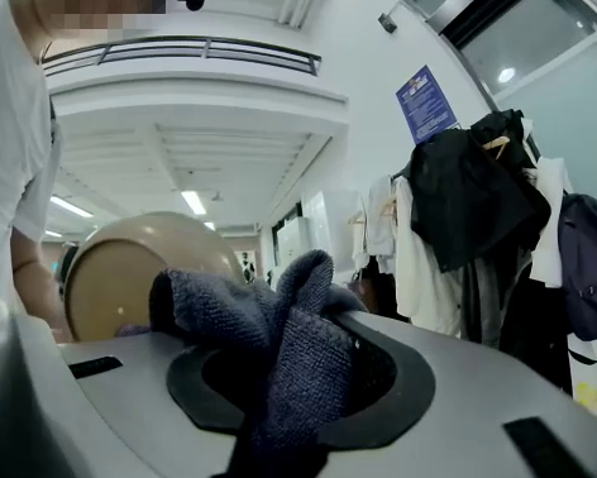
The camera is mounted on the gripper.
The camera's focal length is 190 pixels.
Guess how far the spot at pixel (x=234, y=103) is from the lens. About 1.27 metres.
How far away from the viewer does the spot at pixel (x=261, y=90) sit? About 1.35 metres.
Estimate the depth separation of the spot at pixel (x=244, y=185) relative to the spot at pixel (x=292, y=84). About 1.94 metres.
